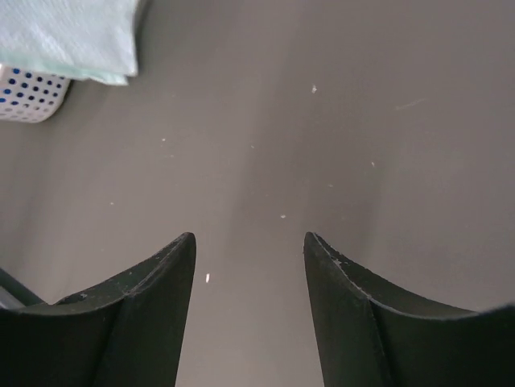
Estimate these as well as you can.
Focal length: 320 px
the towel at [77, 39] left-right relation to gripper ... left
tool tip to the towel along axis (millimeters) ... 230
